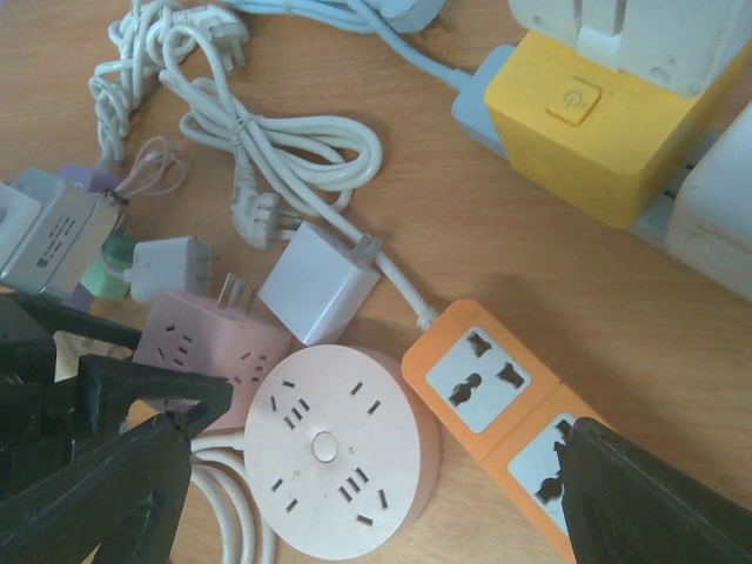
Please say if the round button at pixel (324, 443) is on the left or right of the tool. Left
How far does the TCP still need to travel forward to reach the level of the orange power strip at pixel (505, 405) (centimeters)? 7.7 centimeters
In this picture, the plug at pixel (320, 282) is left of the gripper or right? Left
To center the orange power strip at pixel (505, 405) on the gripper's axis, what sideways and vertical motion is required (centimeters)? Right by 5.3 centimeters; down by 5.8 centimeters
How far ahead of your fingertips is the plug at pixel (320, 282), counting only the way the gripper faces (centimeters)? 14.5 centimeters
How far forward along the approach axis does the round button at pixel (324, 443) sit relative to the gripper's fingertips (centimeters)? 9.6 centimeters
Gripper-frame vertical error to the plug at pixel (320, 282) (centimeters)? Down by 3.5 centimeters
